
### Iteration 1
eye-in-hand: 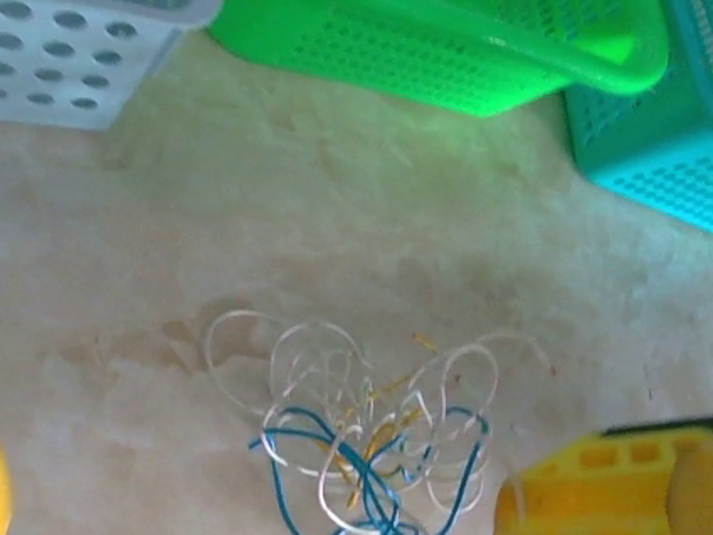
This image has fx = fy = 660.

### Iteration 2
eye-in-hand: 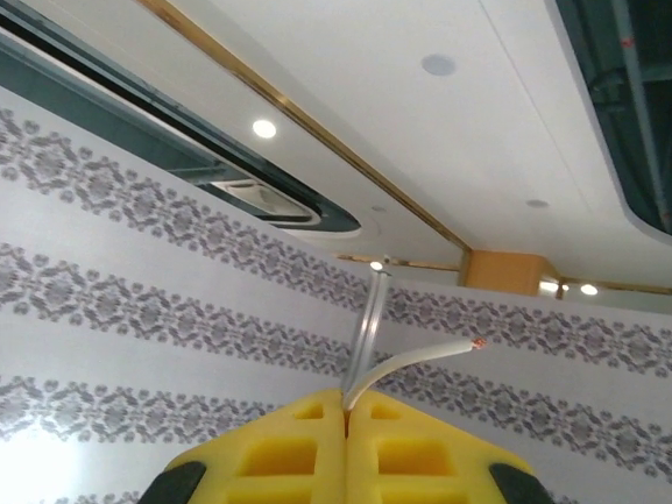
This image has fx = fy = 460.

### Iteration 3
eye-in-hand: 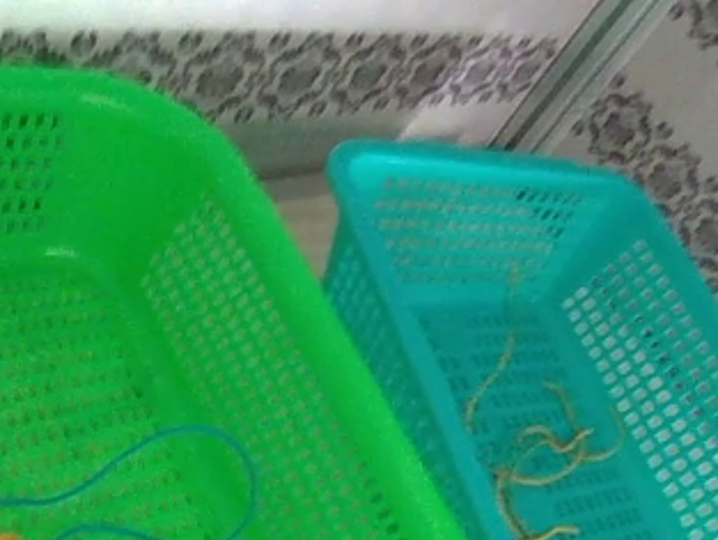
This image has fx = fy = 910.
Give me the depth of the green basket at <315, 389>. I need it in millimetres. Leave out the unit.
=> 399
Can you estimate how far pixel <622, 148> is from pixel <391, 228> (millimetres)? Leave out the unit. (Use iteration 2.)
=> 2121
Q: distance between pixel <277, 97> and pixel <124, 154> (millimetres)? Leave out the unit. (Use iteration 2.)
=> 2121
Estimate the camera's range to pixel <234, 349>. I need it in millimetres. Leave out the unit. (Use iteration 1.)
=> 257
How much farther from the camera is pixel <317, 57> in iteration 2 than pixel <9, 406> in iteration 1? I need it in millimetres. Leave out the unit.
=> 1910
